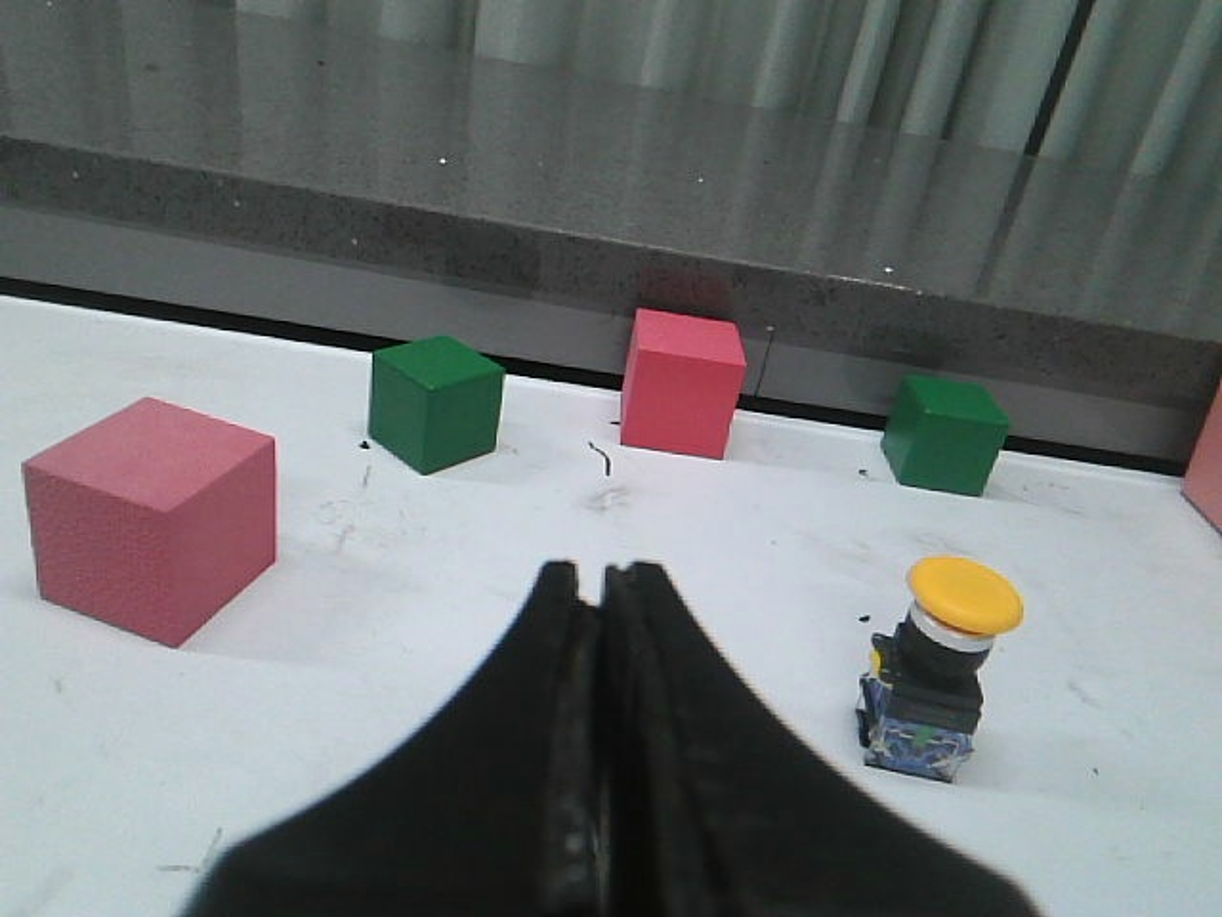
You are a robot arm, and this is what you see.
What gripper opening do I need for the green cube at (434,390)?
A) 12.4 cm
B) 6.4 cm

B

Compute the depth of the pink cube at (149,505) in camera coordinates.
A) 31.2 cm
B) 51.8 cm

A

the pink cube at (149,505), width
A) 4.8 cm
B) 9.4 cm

B

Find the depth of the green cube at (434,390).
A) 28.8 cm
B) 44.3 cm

B

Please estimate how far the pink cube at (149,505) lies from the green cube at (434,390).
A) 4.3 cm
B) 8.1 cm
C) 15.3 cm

C

